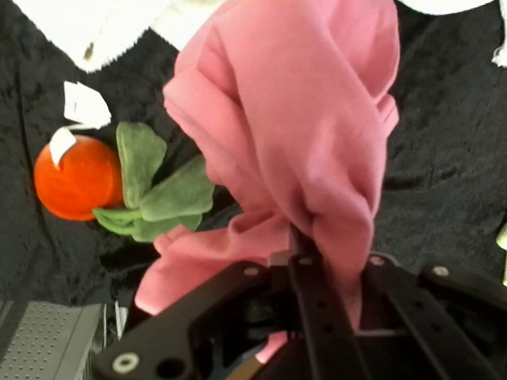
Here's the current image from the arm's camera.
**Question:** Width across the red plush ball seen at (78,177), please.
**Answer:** 7.1 centimetres.

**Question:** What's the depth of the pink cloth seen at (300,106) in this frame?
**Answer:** 11.9 centimetres.

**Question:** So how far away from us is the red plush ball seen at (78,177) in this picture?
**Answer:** 31.9 centimetres.

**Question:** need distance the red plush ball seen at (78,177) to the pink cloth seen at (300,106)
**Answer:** 25.4 centimetres.

